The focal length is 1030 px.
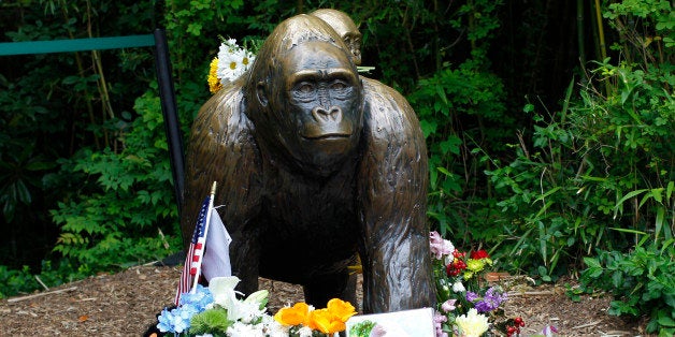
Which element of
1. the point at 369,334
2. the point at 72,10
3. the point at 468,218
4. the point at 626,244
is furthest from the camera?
the point at 72,10

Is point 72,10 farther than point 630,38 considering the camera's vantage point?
Yes

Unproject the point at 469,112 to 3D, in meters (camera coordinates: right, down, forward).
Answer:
(0.81, -0.35, 6.31)

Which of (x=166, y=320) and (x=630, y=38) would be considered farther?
(x=630, y=38)

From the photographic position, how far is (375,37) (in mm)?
6465

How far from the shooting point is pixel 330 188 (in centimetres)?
320

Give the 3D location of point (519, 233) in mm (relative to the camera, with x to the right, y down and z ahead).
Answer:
(1042, 372, 5887)

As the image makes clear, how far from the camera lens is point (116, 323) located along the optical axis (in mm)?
5305

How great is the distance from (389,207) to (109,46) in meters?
2.85

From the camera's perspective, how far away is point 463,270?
3.81 metres

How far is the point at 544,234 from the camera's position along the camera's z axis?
5.40 metres

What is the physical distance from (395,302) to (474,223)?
10.3 feet

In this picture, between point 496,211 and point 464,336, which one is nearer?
point 464,336

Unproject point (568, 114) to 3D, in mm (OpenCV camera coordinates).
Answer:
(1416, -333, 6324)

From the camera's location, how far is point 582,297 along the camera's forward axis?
5180 millimetres

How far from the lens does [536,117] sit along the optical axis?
5.58m

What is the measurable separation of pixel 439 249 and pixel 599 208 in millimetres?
1708

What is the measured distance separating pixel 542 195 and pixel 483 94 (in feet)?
3.23

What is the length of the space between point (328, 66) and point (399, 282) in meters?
0.70

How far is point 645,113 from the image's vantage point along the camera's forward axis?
517cm

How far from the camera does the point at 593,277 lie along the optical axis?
4.95m

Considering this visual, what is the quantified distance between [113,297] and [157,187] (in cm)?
113

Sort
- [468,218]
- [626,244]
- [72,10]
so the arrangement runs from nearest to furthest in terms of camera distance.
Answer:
[626,244] < [468,218] < [72,10]
